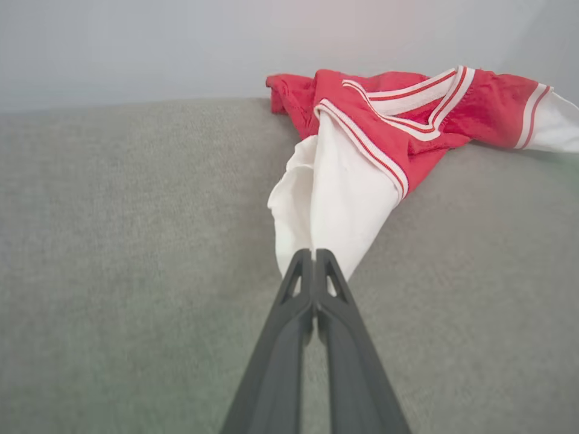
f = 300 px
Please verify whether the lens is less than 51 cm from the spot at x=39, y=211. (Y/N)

Y.

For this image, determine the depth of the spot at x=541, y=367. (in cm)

17.8

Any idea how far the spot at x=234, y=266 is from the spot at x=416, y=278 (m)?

0.127

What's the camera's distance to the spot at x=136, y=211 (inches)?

8.5

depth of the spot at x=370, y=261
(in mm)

208

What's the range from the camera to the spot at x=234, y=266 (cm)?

19.6

